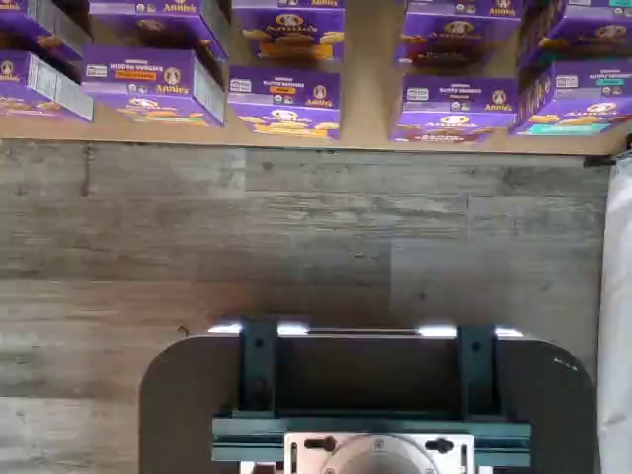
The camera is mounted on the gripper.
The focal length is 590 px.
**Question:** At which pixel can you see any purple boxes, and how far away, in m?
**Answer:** (x=284, y=101), 0.728 m

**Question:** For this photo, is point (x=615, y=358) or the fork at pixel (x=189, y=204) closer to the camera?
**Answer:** No fork visible.

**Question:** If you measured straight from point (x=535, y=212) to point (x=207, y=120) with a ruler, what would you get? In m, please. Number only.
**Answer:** 0.547

